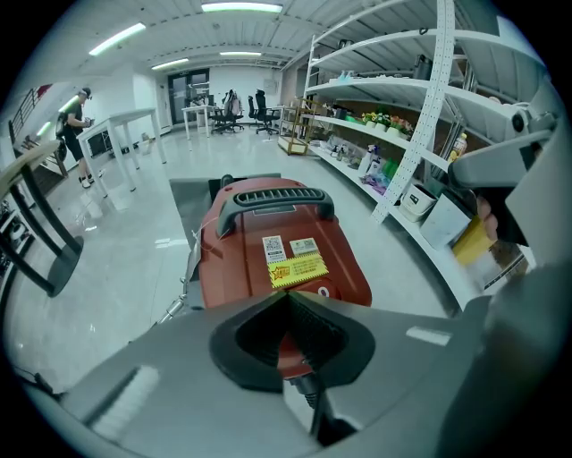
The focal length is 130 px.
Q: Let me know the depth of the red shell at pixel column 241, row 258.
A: 12.9 centimetres
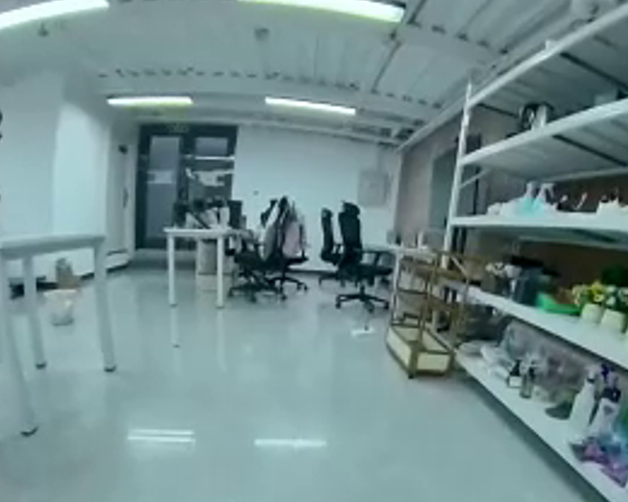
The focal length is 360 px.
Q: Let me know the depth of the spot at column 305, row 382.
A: 191.6 centimetres
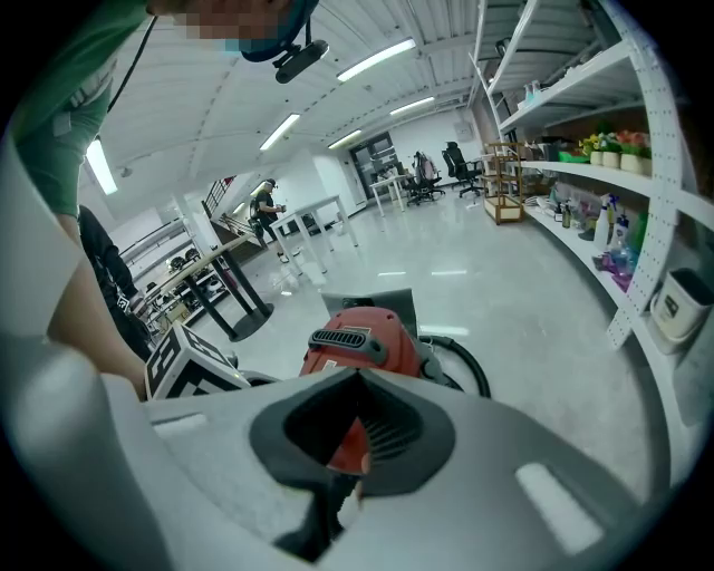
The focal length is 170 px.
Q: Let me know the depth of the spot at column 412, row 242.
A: 173.2 centimetres
